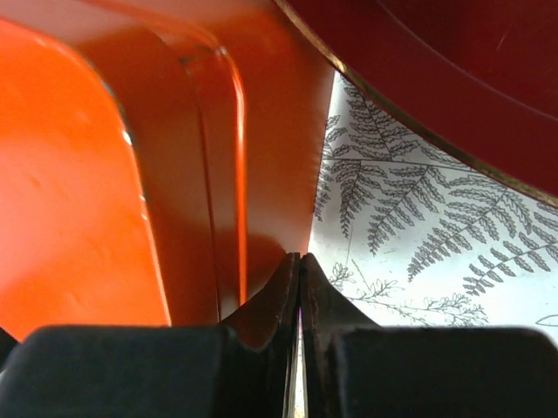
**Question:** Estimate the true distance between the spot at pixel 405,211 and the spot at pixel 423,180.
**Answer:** About 0.6 inches apart.

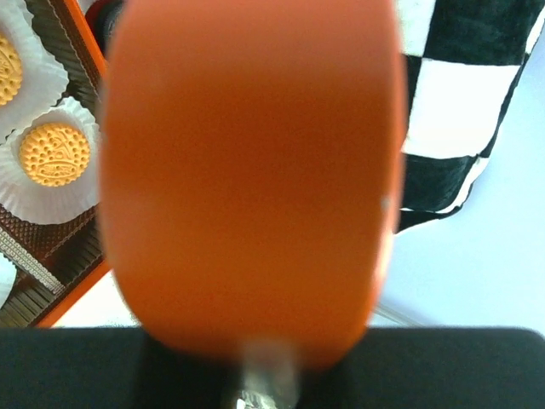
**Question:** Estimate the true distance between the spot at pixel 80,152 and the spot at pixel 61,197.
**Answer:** About 1.7 inches apart.

